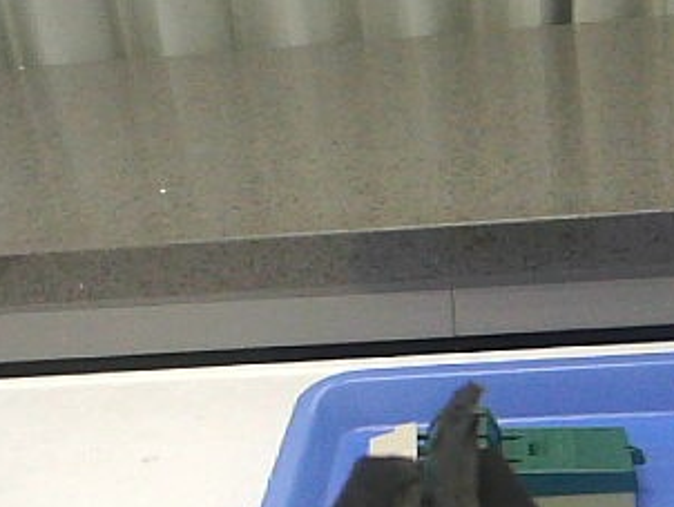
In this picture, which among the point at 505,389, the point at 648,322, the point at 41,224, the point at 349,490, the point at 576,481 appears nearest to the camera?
the point at 349,490

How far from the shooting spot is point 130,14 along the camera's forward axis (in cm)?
132.5

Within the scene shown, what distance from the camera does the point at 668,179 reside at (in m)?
0.741

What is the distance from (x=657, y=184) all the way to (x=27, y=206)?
470 millimetres

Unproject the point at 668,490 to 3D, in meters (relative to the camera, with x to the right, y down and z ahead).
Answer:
(0.176, 0.126, 0.570)

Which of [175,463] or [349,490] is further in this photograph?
[175,463]

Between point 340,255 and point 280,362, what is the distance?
0.098m

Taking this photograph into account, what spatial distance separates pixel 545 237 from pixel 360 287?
0.131 metres

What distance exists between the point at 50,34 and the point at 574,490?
3.163 ft

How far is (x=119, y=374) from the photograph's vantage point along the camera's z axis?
79.0 cm

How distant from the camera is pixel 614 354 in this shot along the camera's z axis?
0.675m

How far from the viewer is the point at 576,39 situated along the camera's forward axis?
3.830ft

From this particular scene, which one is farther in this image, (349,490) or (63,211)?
(63,211)

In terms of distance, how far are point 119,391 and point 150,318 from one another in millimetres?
55

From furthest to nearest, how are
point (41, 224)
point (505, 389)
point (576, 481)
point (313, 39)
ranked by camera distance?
point (313, 39) > point (41, 224) > point (505, 389) > point (576, 481)

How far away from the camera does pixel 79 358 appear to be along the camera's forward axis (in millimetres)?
804

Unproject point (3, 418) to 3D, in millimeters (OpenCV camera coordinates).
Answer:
(-222, 111, 754)

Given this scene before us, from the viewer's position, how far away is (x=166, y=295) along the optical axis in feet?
2.526

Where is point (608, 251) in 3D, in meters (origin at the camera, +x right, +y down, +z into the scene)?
(0.178, -0.002, 0.709)

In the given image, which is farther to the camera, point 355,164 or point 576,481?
point 355,164

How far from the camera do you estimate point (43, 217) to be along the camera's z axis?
32.79 inches

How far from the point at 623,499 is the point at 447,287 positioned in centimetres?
22.6

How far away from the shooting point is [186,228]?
2.540ft
